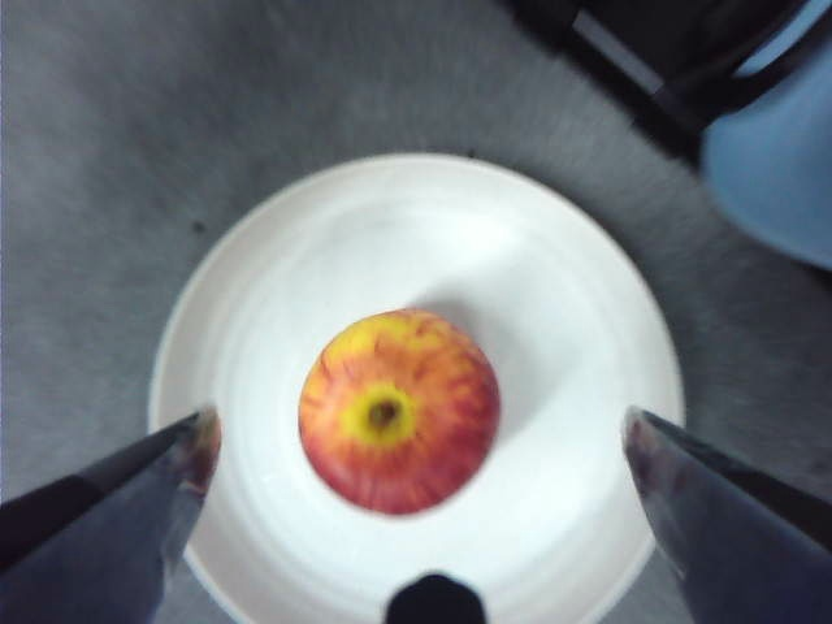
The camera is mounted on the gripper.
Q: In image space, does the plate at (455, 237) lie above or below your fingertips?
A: above
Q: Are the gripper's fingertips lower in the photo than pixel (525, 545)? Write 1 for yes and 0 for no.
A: 0
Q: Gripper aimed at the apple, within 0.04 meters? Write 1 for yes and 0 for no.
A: 1
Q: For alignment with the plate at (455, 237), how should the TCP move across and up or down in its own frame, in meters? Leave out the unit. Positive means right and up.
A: 0.013, 0.013
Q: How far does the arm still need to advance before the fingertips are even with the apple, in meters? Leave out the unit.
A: 0.039
